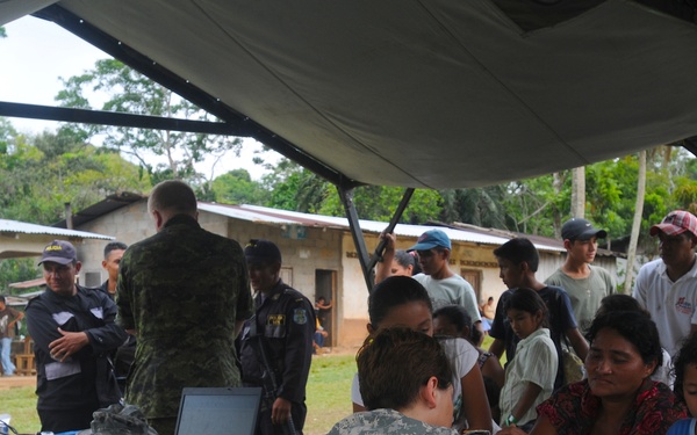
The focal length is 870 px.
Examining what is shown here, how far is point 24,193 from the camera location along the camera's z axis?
35062 mm

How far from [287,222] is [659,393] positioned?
1590cm

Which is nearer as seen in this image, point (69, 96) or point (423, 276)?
point (423, 276)

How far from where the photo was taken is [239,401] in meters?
3.48

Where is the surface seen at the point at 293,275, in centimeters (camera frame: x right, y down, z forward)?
(-133, 140, 2112)

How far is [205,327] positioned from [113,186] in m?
34.6

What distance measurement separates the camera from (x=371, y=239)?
2080 cm

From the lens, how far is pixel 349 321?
22.0 metres

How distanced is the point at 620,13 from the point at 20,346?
64.7ft

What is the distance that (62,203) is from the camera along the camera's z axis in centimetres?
3434

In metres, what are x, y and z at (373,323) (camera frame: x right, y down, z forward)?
(0.10, 0.41, 3.38)

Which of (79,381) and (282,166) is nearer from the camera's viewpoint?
(79,381)

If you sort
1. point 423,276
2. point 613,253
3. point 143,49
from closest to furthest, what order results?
point 143,49 < point 423,276 < point 613,253

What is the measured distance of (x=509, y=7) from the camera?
2.97m

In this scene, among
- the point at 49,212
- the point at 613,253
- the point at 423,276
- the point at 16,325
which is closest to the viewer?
the point at 423,276

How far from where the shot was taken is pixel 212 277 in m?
4.12

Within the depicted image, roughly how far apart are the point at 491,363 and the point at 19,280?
29960 millimetres

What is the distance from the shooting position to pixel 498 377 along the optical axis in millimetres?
4496

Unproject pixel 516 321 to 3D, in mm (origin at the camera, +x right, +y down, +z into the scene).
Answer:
(880, 548, 4582)

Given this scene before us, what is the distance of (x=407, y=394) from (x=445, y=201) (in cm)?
3047

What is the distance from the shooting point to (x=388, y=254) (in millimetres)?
6012

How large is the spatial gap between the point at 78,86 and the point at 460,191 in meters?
16.6

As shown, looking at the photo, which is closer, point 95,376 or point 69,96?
point 95,376
